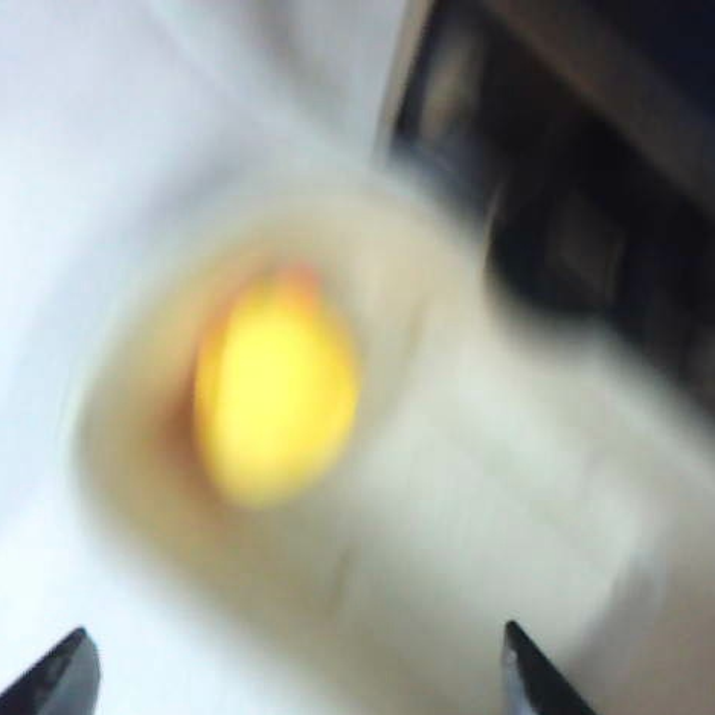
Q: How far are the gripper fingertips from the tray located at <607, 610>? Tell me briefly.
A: Around 14.9 centimetres to the tray located at <607, 610>.
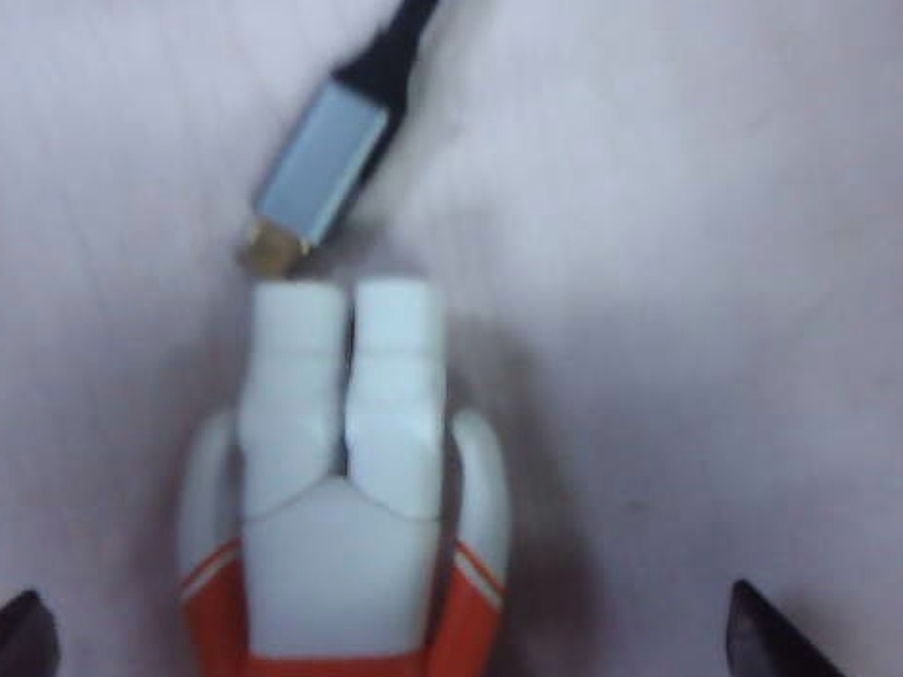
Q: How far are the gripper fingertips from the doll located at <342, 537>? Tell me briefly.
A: Around 0.9 centimetres to the doll located at <342, 537>.
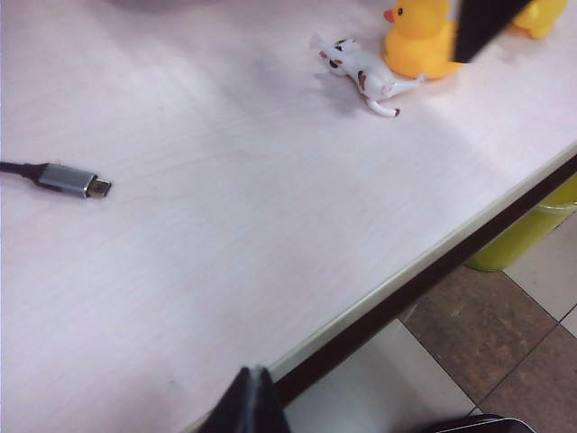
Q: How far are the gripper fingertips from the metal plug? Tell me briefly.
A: Around 13.0 centimetres to the metal plug.
